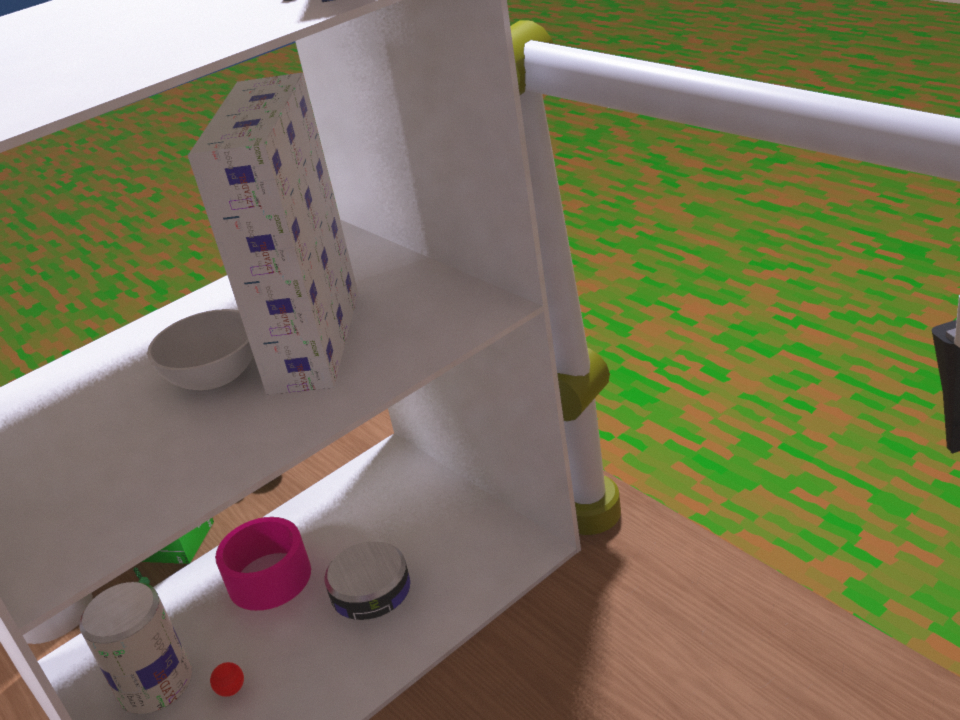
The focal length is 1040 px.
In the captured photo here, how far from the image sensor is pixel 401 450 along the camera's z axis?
127.4 cm

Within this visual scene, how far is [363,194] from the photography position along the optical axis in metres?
1.074

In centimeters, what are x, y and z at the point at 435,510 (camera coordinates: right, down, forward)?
(-5.0, 17.0, 117.3)

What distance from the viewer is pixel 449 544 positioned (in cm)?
112.4

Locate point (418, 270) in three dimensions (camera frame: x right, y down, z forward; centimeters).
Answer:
(-6.0, -8.8, 101.4)

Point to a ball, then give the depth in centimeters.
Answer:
(227, 679), 97.9 centimeters

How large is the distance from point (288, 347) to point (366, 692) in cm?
35.3

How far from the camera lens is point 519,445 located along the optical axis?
3.531ft

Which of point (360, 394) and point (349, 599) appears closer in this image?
point (360, 394)

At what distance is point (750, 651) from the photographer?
3.133ft

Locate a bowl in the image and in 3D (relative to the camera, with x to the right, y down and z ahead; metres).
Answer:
(202,348), at (-0.249, -0.010, 0.930)

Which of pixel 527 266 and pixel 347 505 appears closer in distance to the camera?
pixel 527 266

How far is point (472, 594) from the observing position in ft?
3.472

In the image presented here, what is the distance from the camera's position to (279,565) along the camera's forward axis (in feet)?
3.501

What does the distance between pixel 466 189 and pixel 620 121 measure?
3.503 metres

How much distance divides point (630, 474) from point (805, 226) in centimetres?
130.1

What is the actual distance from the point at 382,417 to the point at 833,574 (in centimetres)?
120.3

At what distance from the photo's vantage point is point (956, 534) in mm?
2156

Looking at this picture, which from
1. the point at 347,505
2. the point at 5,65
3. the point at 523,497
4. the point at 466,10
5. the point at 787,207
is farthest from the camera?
the point at 787,207
